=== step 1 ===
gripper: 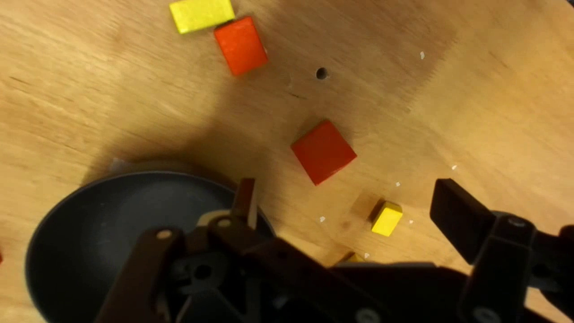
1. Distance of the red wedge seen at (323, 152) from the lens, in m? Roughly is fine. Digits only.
0.26
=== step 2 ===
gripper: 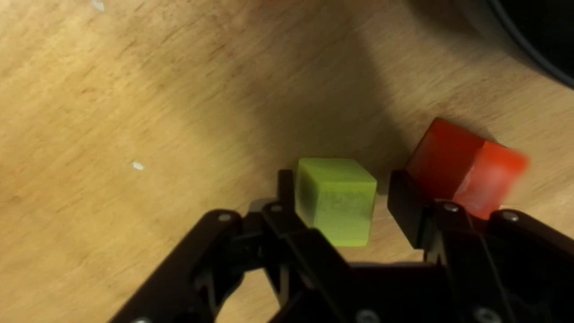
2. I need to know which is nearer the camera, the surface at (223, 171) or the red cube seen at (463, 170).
red cube seen at (463, 170)
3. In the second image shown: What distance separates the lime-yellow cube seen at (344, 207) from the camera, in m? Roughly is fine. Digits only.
0.14
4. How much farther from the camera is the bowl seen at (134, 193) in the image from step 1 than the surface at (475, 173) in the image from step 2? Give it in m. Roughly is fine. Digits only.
0.13
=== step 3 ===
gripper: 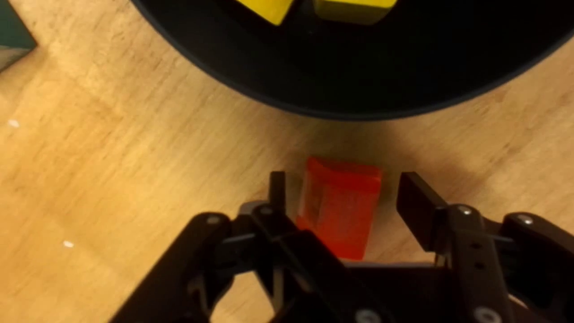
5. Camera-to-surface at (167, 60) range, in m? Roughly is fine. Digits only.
0.17
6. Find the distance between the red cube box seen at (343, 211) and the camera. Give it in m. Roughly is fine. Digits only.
0.14
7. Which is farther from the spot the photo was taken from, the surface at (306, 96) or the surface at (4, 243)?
surface at (4, 243)
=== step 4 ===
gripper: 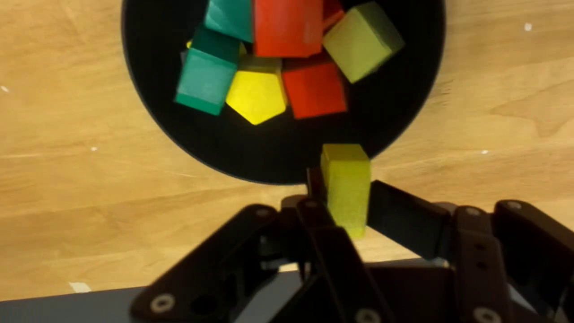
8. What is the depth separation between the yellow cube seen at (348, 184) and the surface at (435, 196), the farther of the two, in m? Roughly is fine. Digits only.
0.18
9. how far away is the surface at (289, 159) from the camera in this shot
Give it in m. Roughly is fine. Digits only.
0.24
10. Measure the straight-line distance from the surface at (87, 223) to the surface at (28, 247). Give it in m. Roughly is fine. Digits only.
0.10
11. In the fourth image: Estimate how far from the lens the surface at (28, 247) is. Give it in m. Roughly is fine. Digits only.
0.39
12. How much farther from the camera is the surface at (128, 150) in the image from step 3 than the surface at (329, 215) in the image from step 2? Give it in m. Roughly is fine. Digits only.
0.03
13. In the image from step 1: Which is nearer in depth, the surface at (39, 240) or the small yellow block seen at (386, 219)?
surface at (39, 240)
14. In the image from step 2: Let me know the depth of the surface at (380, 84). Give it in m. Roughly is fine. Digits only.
0.16
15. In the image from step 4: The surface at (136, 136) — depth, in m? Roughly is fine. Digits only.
0.29
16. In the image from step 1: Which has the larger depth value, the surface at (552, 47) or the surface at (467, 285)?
surface at (552, 47)
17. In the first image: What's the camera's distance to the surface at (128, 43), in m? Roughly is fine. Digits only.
0.23
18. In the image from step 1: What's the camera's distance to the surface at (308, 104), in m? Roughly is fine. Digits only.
0.27
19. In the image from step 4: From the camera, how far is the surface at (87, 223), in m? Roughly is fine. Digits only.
0.36
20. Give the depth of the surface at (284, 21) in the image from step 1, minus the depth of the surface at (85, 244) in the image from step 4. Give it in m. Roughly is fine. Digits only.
-0.14
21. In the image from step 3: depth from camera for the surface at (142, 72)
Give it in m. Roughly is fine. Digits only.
0.17
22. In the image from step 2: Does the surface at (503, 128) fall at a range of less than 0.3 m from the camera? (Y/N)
Y
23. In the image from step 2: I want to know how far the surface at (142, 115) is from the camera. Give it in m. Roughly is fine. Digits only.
0.16
